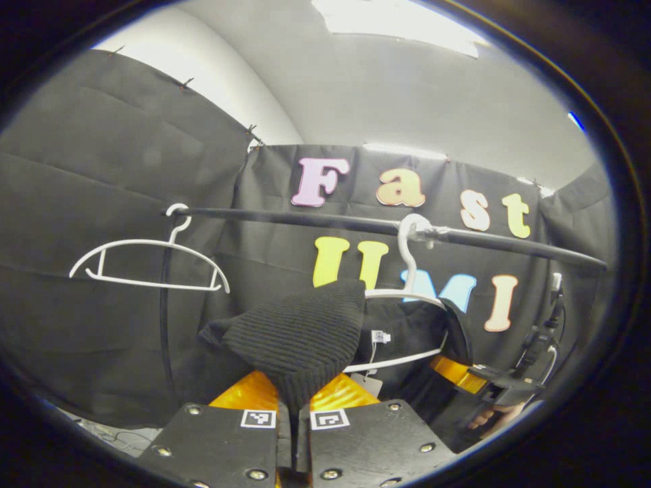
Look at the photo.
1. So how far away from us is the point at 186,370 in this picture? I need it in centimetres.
The point at 186,370 sits about 75.0 centimetres away.
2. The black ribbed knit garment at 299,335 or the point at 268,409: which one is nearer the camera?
I'd say the point at 268,409.
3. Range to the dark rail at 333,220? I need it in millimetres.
Estimated at 261 millimetres.
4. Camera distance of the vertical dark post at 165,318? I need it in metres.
0.365 metres, roughly.
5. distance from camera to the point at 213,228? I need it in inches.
Close to 37.0 inches.
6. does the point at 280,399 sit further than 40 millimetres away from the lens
Yes.
